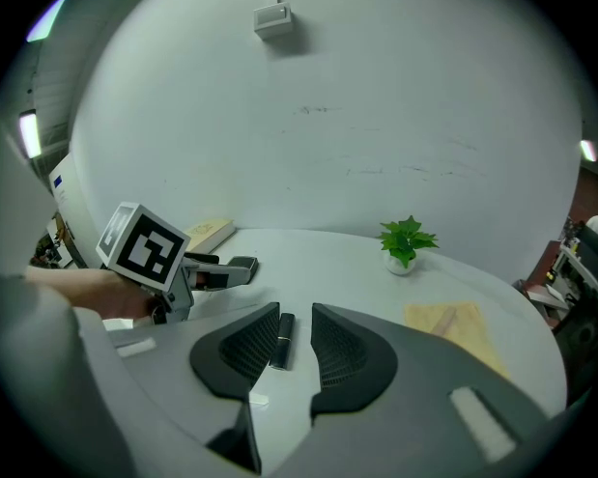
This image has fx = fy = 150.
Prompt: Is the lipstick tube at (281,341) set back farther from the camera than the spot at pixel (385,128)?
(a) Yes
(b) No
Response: (b)

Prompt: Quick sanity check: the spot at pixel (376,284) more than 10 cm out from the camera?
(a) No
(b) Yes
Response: (b)

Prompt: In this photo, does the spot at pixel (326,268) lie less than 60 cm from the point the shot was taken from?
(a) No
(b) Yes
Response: (b)

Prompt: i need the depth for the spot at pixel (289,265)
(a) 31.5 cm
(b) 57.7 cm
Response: (a)

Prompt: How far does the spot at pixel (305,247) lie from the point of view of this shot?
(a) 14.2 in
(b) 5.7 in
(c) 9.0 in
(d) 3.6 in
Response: (a)

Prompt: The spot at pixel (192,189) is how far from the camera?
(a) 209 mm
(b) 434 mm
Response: (b)

